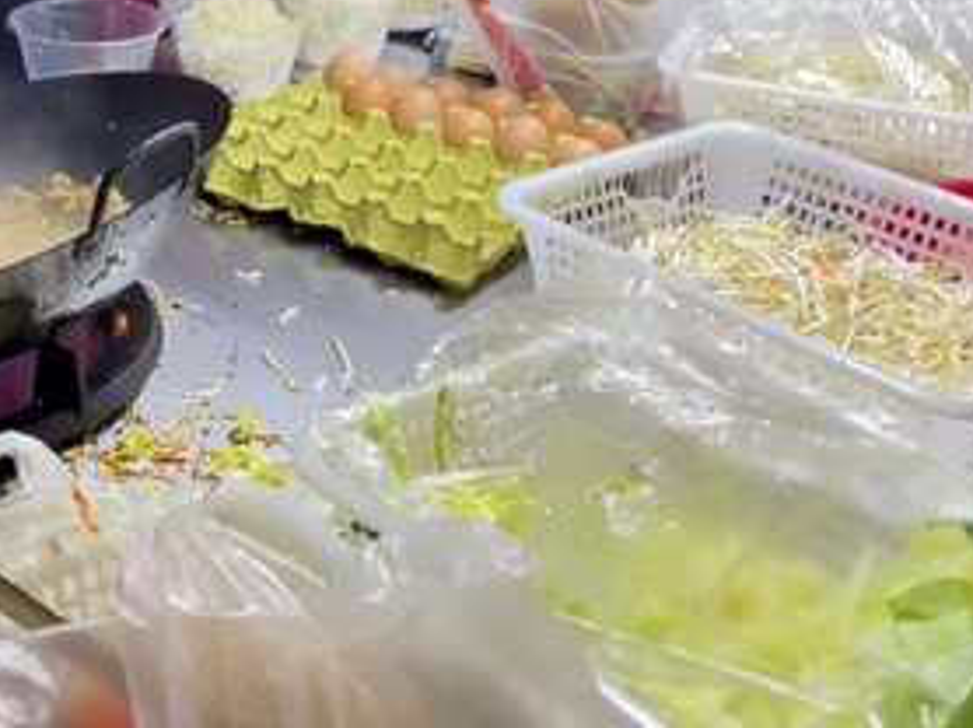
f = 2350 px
* **the egg tray @ (369,183) depth estimate:** 1.71 meters.
